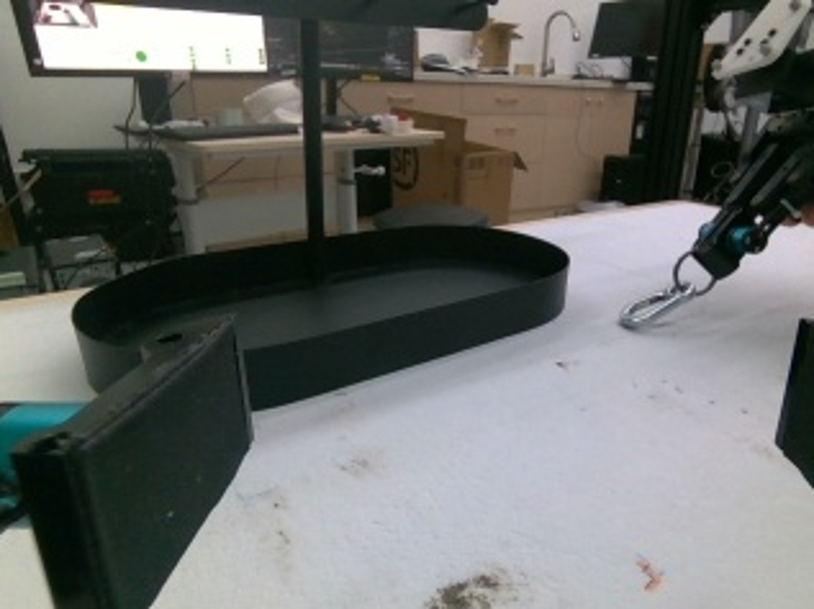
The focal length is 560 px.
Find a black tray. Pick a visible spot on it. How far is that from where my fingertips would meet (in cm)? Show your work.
Where the fingertips would meet: pixel (504, 345), depth ≈ 11.4 cm
Black tray: pixel (422, 291), depth ≈ 39.6 cm
Forward = object depth - fingertip depth = 39.6 - 11.4 = 28.2 cm
Right of the fingertips ≈ -3.4 cm
Down from the fingertips ≈ -1.9 cm
Distance = √(forward² + right² + down²) = √(28.2² + (-3.4)² + (-1.9)²) = 28.5 cm
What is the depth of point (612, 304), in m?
0.382
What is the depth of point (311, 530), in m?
0.183
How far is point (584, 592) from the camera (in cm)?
16.3
